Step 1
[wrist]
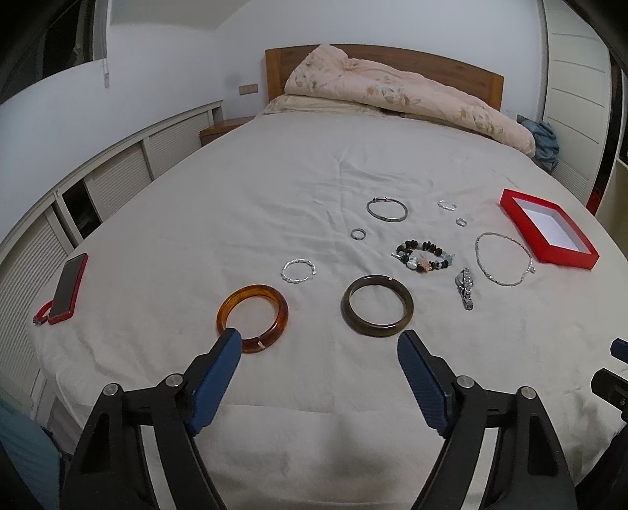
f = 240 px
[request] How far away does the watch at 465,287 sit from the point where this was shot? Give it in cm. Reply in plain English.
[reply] About 27 centimeters from the camera.
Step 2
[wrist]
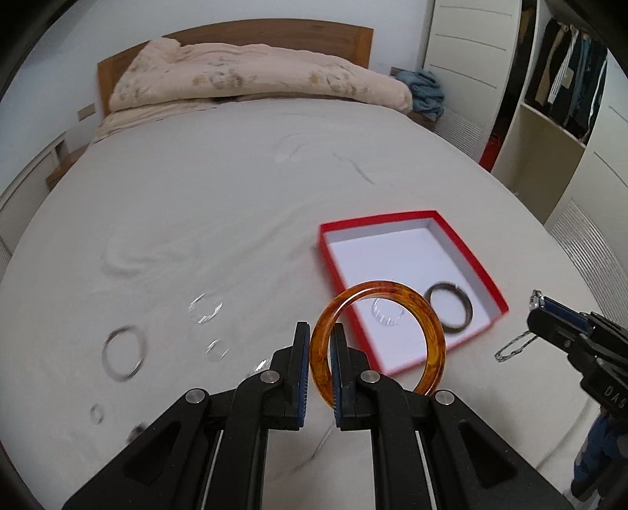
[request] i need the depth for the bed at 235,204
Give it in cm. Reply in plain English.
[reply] Roughly 38 centimeters from the viewpoint.
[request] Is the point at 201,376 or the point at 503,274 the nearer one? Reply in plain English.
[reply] That's the point at 201,376.
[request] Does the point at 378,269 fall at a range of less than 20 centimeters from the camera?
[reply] no
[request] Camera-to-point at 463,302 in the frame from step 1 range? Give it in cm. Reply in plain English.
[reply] 25 centimeters from the camera.
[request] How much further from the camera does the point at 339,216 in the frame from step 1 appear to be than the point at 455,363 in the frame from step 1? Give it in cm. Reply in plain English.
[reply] The point at 339,216 in the frame from step 1 sits 19 centimeters further back.
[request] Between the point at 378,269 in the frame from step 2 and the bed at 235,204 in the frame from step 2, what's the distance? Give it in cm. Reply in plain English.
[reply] 26 centimeters
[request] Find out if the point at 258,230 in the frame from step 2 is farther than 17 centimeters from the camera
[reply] yes
